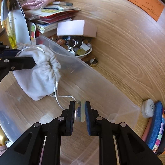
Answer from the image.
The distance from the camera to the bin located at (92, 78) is 5.2 in.
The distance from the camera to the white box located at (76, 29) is 5.1 in.
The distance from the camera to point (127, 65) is 7.6 in.
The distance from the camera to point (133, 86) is 8.7 in.
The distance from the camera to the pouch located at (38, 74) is 4.3 in.
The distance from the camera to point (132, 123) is 3.7 in.
